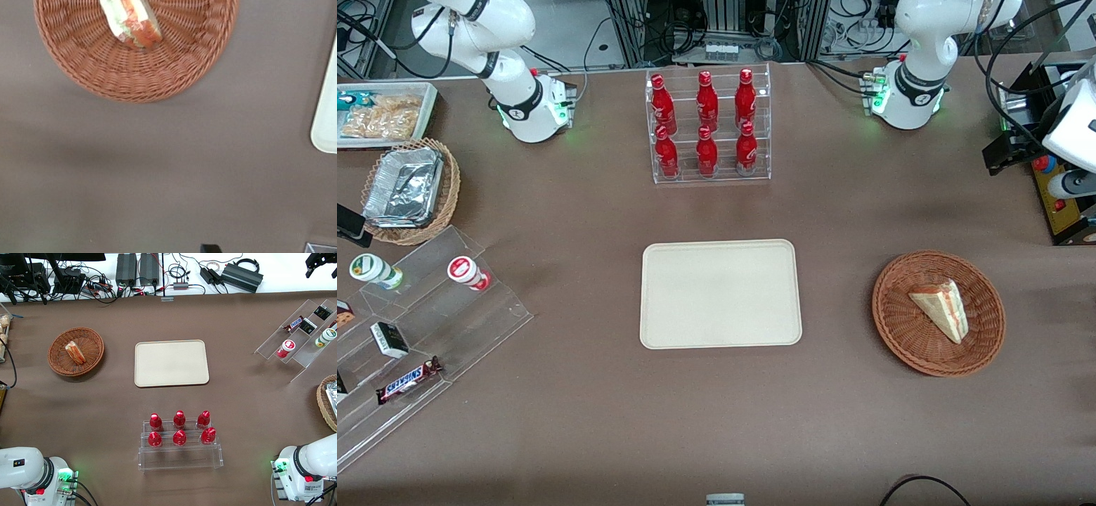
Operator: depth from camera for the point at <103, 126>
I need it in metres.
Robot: Close to 0.640 meters.
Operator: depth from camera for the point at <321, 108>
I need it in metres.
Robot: Close to 0.625 meters.
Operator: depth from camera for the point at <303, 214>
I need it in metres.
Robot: Close to 0.687 meters.
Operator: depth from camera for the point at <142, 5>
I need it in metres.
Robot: Close to 0.471 meters.
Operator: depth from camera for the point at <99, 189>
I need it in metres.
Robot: Close to 0.678 meters.
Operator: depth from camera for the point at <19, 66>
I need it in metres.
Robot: Close to 0.608 meters.
